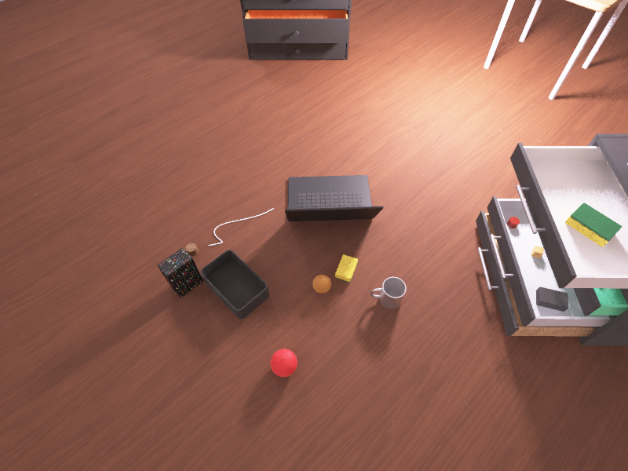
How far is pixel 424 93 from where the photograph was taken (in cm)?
207.1

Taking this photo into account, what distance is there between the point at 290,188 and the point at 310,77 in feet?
2.65

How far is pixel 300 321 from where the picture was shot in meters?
1.36

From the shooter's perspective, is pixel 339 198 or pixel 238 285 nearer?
pixel 238 285

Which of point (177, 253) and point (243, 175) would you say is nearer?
point (177, 253)

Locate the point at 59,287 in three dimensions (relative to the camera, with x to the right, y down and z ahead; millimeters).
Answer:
(-918, 188, 1441)

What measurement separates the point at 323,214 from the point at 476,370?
73.0 centimetres

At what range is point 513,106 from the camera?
200.5cm

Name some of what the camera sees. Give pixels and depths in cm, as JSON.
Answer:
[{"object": "ball", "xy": [322, 283], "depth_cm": 137.3}, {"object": "mug", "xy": [392, 289], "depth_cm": 142.4}, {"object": "bin", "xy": [235, 283], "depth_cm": 144.2}, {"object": "laptop", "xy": [330, 197], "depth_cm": 165.7}]

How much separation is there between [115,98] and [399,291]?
1735 millimetres

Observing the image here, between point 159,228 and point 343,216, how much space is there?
0.73 meters

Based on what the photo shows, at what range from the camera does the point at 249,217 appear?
161.0 cm

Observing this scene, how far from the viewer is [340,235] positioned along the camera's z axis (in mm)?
1562

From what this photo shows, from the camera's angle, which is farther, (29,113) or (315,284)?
(29,113)

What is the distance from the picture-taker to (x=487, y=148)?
1834mm

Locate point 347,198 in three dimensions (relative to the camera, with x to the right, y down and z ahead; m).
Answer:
(0.138, -0.154, 1.654)

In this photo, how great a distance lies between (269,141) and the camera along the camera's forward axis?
1.87 metres

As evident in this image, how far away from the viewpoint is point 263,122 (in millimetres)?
1946
